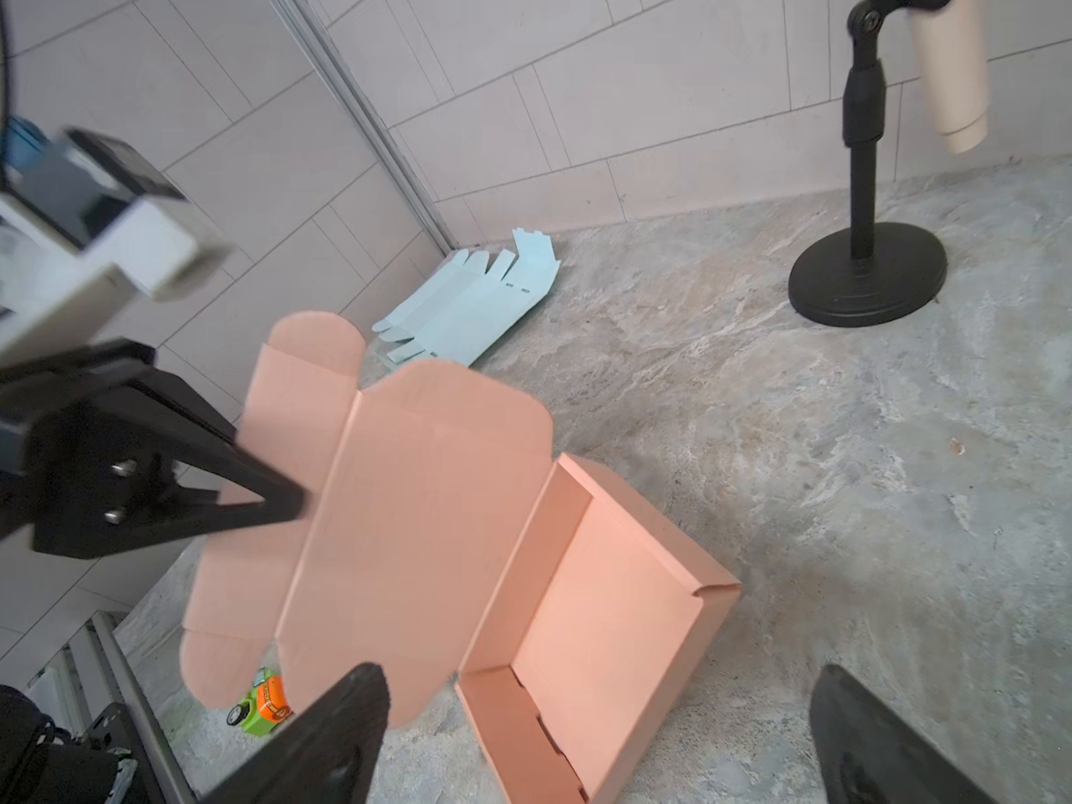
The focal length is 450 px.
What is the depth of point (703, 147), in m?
0.545
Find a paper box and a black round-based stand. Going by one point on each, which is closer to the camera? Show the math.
Paper box: at (489, 559), depth ≈ 25.0 cm
Black round-based stand: at (842, 291), depth ≈ 36.8 cm
Comparison: 25.0 < 36.8
Answer: paper box
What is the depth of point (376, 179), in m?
0.790
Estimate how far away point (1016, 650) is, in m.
0.213
